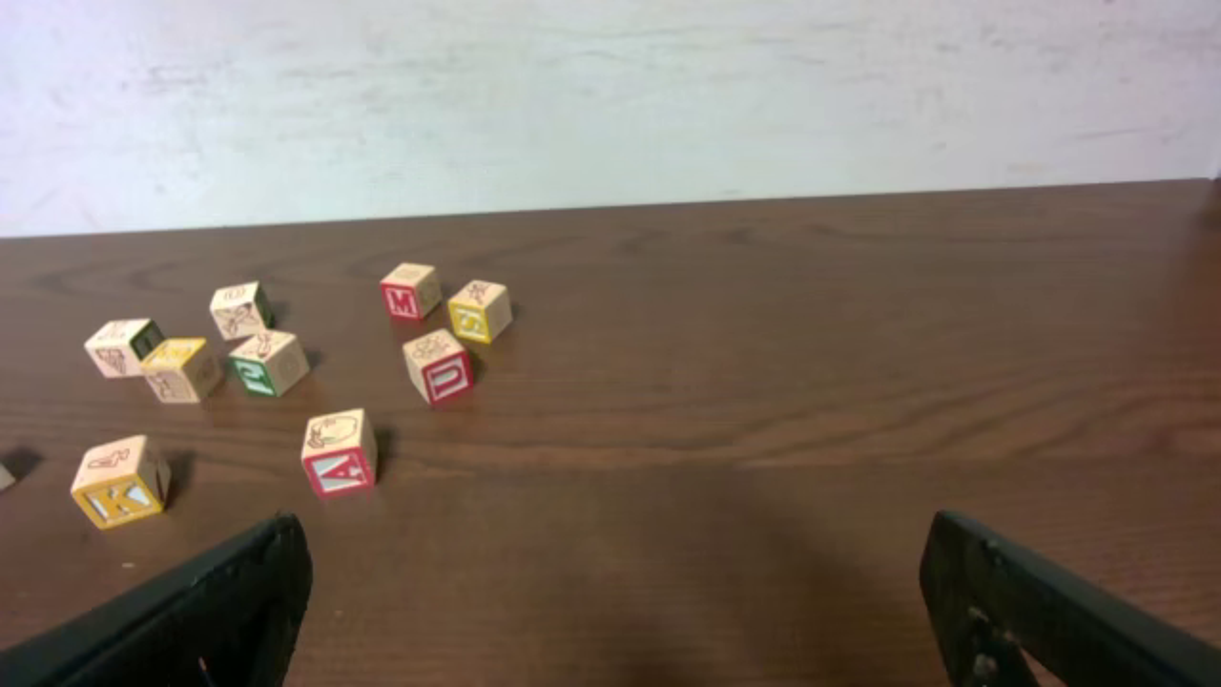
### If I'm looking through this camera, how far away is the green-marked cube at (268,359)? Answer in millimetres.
380

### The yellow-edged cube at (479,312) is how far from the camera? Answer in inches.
16.3

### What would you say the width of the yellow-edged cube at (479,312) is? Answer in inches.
1.6

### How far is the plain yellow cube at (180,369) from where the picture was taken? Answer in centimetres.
37.8

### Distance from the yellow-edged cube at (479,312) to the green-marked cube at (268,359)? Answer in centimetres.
13.3

